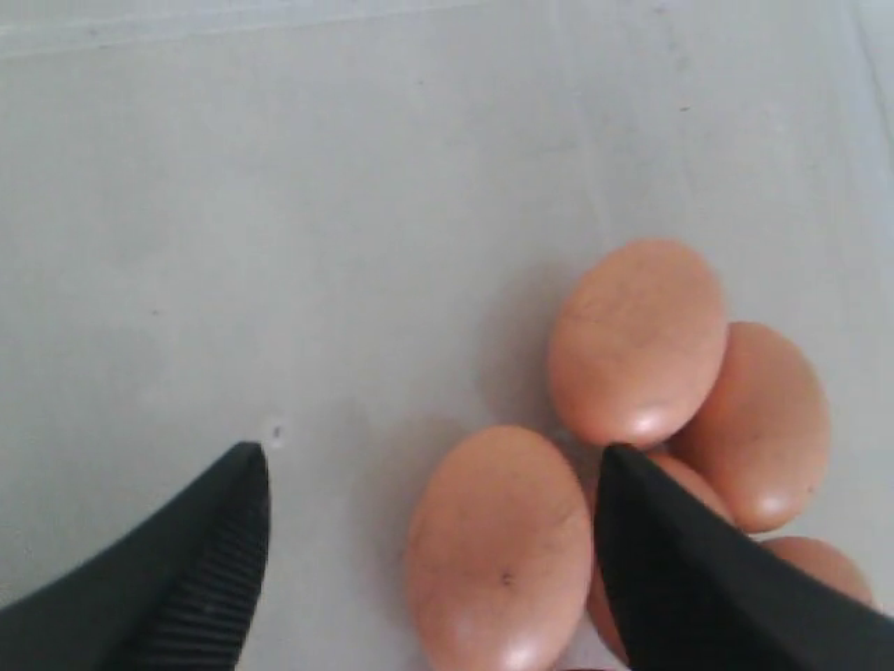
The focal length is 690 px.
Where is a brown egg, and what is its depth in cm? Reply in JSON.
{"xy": [637, 343], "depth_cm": 16.5}
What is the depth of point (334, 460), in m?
0.176
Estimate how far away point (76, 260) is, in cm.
15.8
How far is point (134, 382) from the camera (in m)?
0.159
